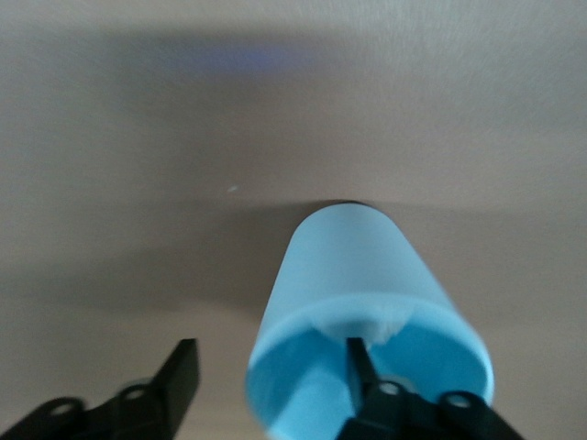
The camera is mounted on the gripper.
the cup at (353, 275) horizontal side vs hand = right
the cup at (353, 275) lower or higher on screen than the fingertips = higher
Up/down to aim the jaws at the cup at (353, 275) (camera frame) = up
